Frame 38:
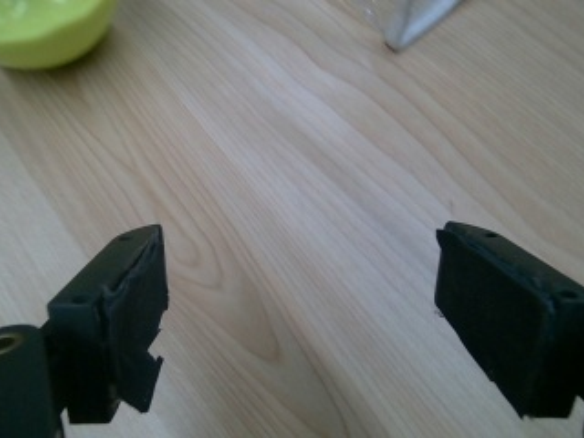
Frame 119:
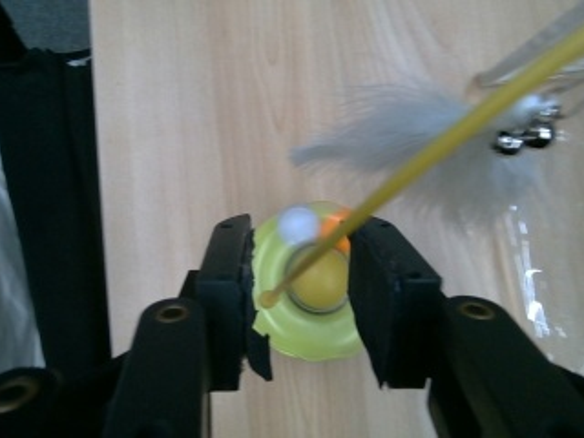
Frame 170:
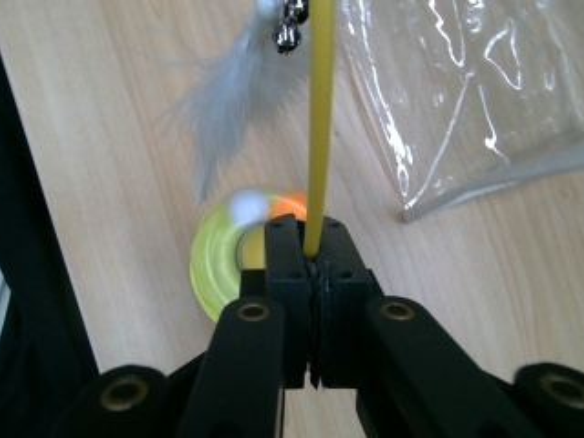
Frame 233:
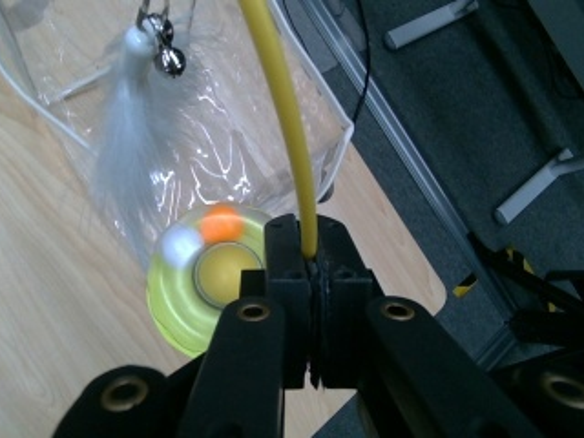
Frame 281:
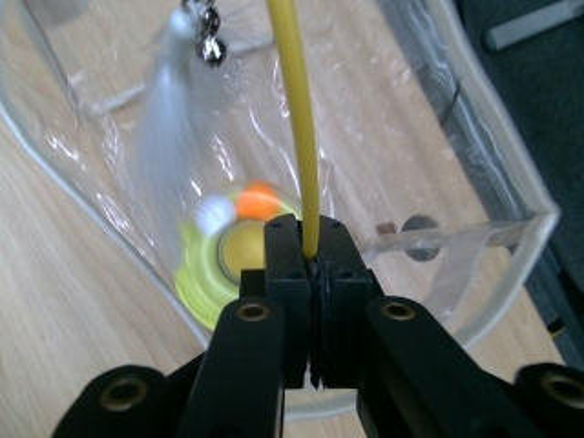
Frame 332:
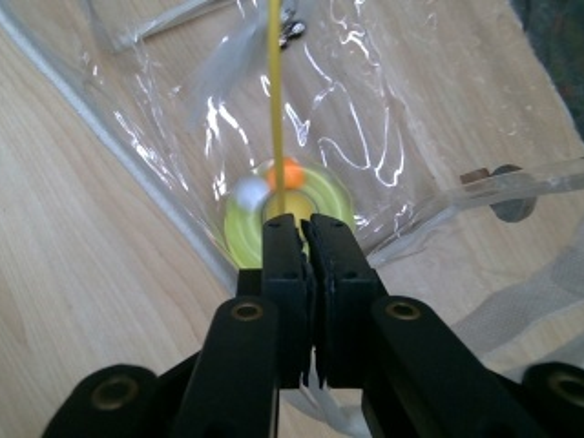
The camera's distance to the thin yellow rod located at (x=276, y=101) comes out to 31 cm.
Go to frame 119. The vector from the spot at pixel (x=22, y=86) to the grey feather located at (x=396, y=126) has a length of 30 cm.
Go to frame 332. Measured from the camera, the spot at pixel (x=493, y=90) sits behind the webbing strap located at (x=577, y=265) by 18 cm.
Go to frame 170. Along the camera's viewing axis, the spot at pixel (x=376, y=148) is 34 cm out.
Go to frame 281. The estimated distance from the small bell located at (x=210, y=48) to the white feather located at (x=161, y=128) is 9 cm.
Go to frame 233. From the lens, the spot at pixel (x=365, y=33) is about 145 cm away.
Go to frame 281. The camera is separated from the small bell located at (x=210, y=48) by 38 cm.
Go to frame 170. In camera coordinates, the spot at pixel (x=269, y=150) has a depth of 32 cm.
